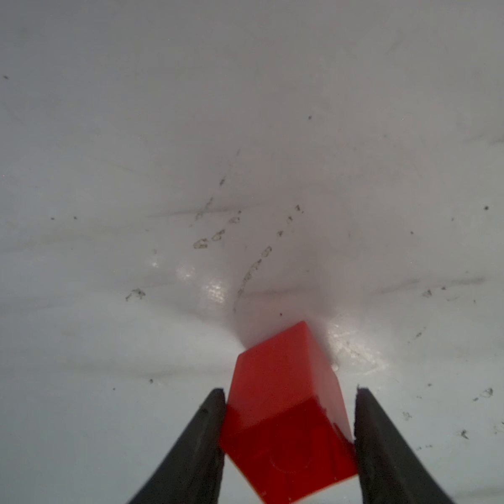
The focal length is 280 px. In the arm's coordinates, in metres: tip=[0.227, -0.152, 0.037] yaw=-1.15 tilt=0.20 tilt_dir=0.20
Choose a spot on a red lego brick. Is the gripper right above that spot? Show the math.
Red lego brick: pixel (285, 434)
Where the gripper would land: (292, 405)
Offset right in the image: about -0.003 m
Offset up in the image: about 0.003 m
Image right, in the arm's axes = (cos(yaw), sin(yaw)) = (cos(-1.15), sin(-1.15)) = (0.408, -0.913)
Image up, in the arm's axes = (-sin(yaw), cos(yaw)) = (0.913, 0.408)
Move = offset right * image right + offset up * image up = -0.003 * (0.408, -0.913) + 0.003 * (0.913, 0.408) = (0.002, 0.004) m
Goal = tip + move = (0.227, -0.152) + (0.002, 0.004) = (0.229, -0.148) m
Length of the move = sqrt(0.002^2 + 0.004^2) = 0.004 m
Lined up (within 0.02 m)? 0.004 < 0.02, so yes
